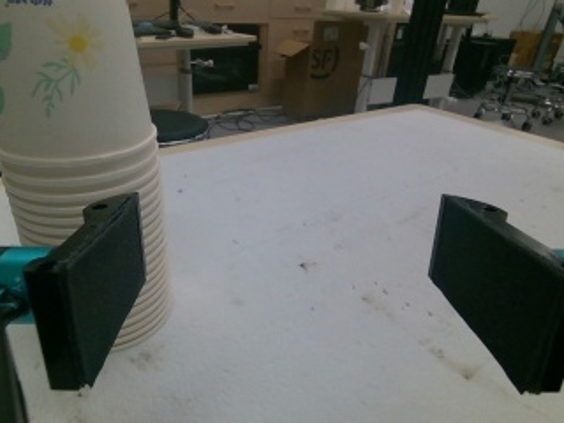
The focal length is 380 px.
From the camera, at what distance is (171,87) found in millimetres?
1976

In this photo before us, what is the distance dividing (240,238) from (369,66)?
2.259m

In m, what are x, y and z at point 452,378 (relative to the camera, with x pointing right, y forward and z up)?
(0.090, 0.209, -0.088)

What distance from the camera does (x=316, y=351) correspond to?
21.5 centimetres

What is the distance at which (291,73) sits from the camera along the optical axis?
2.744m

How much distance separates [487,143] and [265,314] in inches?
18.61

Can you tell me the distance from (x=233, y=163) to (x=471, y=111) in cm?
345.3

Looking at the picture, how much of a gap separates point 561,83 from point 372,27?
285.2cm

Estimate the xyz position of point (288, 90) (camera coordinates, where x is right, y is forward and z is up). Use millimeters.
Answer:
(40, 2835, 891)

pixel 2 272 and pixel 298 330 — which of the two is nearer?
pixel 2 272

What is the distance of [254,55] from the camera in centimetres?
289.0

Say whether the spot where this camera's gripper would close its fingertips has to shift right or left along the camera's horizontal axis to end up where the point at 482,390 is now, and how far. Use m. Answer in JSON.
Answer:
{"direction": "right", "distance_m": 0.102}

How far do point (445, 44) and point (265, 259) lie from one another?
120.67 inches

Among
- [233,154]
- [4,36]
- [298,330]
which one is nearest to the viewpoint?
[4,36]

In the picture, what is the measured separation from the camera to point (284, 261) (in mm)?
284

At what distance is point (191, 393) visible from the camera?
0.185m

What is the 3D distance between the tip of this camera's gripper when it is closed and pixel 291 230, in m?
0.210

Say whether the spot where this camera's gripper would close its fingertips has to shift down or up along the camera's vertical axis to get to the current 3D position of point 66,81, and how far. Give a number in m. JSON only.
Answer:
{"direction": "up", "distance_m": 0.056}

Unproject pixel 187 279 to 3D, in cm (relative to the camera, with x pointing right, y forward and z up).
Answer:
(-6.5, 25.8, -4.6)

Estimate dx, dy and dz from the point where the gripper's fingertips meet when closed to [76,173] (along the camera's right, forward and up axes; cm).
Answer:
(-8.4, 3.5, 2.3)

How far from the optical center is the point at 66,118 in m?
0.141

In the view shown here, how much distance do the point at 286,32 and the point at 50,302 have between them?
3.160m

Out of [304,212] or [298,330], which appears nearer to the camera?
[298,330]

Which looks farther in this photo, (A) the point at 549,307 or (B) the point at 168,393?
(B) the point at 168,393

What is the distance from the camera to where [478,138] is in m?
0.584

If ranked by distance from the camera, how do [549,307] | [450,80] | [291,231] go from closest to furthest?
[549,307] → [291,231] → [450,80]

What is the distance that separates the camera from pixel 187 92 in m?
1.973
